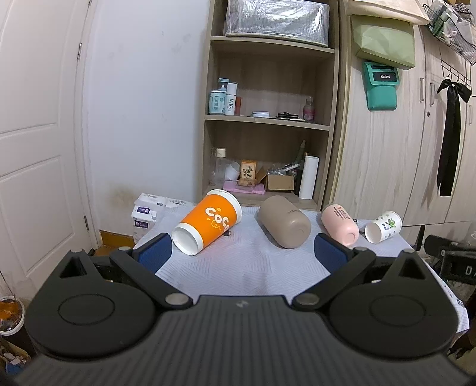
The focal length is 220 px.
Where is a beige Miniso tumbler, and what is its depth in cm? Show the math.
Position in the image: (283, 220)
Edges: (271, 234), (297, 208)
Size in the image = sqrt((297 - 271)^2 + (234 - 208)^2) = 37 px
Physical size: about 7.1 cm
Distance from the camera = focal length * physical size / size in the image = 220 * 7.1 / 37 = 42.2 cm
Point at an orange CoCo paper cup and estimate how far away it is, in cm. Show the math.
Position in the image: (219, 210)
Edges: (192, 209), (219, 235)
Size in the image = sqrt((219 - 192)^2 + (235 - 209)^2) = 37 px
Physical size: about 6.9 cm
Distance from the camera = focal length * physical size / size in the image = 220 * 6.9 / 37 = 41.0 cm
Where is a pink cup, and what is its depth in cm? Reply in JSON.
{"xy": [339, 224], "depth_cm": 42.0}
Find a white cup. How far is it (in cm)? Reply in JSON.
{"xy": [387, 225], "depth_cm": 42.2}
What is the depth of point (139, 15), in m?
0.923
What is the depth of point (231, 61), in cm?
94.1
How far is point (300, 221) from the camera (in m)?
0.395
